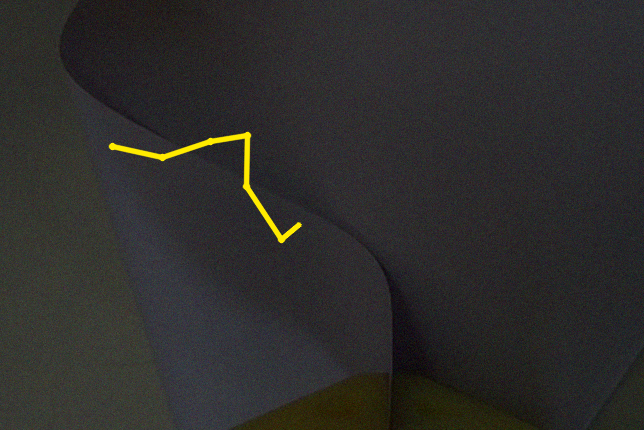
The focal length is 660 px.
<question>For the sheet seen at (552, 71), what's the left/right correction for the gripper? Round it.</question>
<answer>2 cm to the right</answer>
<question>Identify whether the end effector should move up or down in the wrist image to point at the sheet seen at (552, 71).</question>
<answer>up</answer>
